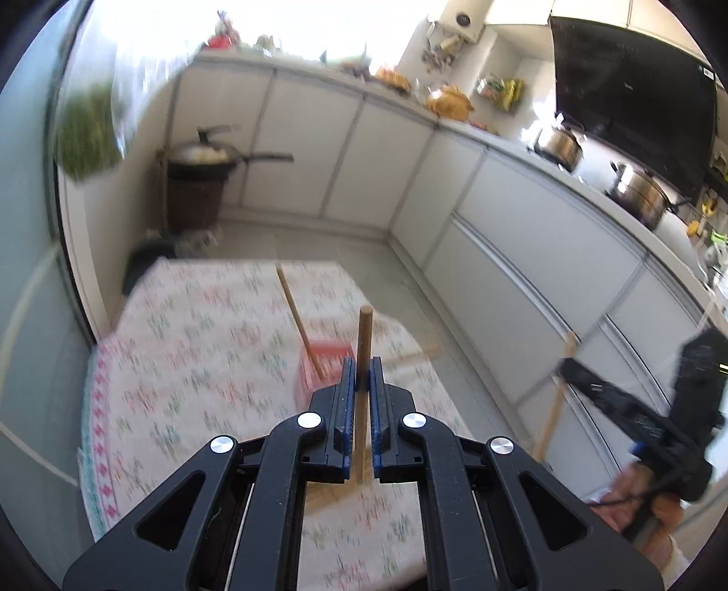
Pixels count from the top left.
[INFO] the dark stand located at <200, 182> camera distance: 77.1 centimetres.
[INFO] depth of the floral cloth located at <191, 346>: 38.7 centimetres.
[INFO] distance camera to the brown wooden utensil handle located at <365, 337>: 12.8 centimetres.
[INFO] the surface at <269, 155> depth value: 79.2 centimetres.
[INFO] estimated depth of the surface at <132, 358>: 31.7 centimetres.
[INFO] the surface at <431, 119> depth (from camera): 112.6 centimetres.
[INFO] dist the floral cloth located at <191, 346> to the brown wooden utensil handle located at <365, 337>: 38.6 centimetres.
